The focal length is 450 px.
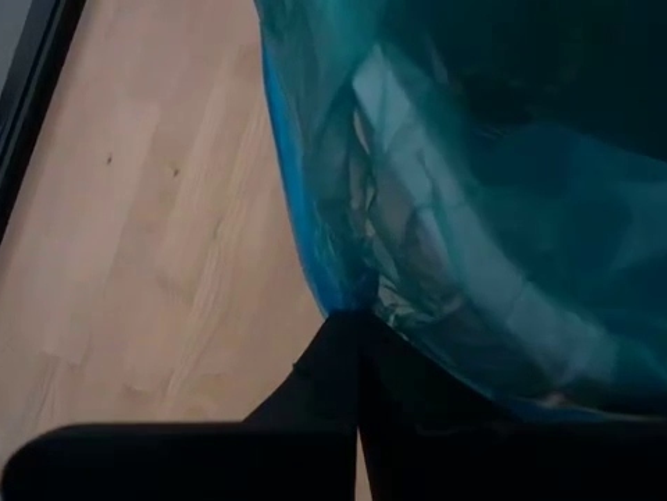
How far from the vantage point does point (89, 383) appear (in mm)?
366

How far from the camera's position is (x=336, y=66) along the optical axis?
10.1 centimetres

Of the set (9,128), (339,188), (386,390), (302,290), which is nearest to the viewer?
(386,390)

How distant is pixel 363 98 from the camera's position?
0.10m

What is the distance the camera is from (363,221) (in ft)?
0.32

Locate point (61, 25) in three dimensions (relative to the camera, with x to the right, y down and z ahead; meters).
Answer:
(-0.261, -0.216, 0.421)

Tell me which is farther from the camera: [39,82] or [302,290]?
[39,82]

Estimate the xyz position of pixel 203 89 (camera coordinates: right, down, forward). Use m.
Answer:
(-0.115, -0.142, 0.393)

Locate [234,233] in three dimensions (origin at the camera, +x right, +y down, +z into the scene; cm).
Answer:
(-8.1, -1.4, 36.4)

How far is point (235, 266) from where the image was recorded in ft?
1.18

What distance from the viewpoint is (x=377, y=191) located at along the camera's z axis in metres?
0.10

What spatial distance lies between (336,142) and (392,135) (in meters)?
0.01

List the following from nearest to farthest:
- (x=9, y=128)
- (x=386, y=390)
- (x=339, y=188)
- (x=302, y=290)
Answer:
(x=386, y=390) → (x=339, y=188) → (x=302, y=290) → (x=9, y=128)

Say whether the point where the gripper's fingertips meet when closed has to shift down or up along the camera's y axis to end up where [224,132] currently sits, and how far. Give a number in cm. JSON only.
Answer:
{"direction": "up", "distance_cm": 12.0}

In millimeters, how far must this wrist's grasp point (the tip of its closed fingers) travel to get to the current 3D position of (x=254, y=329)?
250

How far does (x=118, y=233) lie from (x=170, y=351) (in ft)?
0.38

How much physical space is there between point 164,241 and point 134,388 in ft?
0.40

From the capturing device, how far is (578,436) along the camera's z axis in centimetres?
3.6

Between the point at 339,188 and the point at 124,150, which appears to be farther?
the point at 124,150

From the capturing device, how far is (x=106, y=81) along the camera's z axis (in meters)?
0.41

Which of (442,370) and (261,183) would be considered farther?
(261,183)

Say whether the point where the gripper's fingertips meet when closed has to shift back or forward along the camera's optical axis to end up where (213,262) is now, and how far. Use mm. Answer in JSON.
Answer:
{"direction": "forward", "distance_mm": 253}

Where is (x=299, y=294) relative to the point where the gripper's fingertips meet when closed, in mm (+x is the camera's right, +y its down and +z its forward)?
(-32, 13, 235)

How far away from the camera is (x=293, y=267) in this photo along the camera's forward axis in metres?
0.35

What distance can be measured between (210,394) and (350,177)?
11.59 inches

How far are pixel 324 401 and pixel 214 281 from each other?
1.020ft
